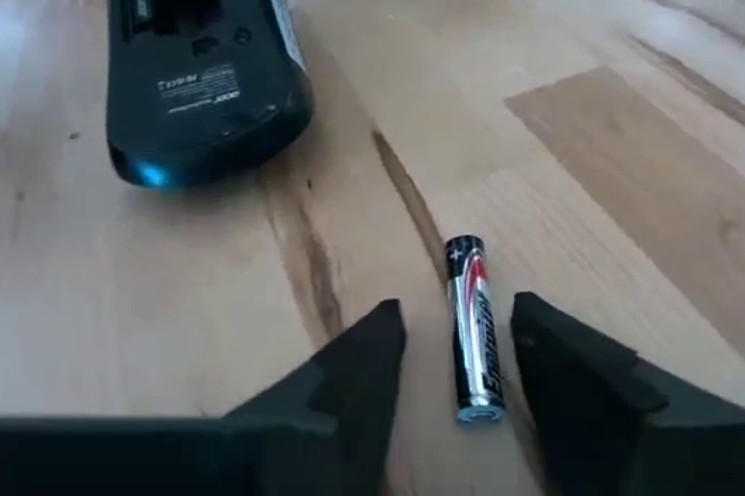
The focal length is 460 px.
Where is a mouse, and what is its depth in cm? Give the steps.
Position in the image: (197, 73)
Edge pixels: (107, 88), (310, 88)
Size in pixels = 310 - 107 = 203 px
Real size ≈ 6.0 cm
Distance = focal length · real size / size in pixels = 460 · 6.0 / 203 = 13.6 cm
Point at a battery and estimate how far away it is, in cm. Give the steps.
Position in the image: (475, 329)
Edge pixels: (465, 235), (482, 417)
Size in pixels = √((482 - 465)² + (417 - 235)²) = 183 px
Real size ≈ 4.2 cm
Distance = focal length · real size / size in pixels = 460 · 4.2 / 183 = 10.6 cm
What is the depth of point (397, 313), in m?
0.09
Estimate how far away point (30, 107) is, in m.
0.17
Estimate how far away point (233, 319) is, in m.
0.11
